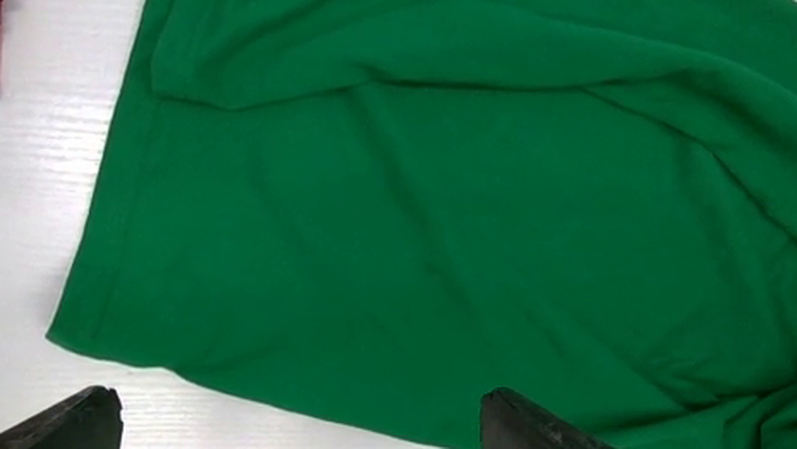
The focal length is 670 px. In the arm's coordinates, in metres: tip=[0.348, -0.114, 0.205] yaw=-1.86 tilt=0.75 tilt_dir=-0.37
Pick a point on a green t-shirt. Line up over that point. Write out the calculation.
Green t-shirt: at (443, 153)
Going straight down, the gripper lands at: (287, 302)
Offset right in the picture ≈ 0.076 m
Offset up in the picture ≈ 0.072 m
Picture right, in the arm's axes = (cos(yaw), sin(yaw)) = (cos(-1.86), sin(-1.86)) = (-0.285, -0.958)
Picture up, in the arm's axes = (-sin(yaw), cos(yaw)) = (0.958, -0.285)
Move = offset right × picture right + offset up × picture up = 0.076 × (-0.285, -0.958) + 0.072 × (0.958, -0.285) = (0.047, -0.093) m
Target = tip + move = (0.348, -0.114) + (0.047, -0.093) = (0.395, -0.207) m
Distance to move = √(0.047² + (-0.093)²) = 0.104 m
Lined up to begin with (within 0.02 m)? 0.104 ≥ 0.02, so no
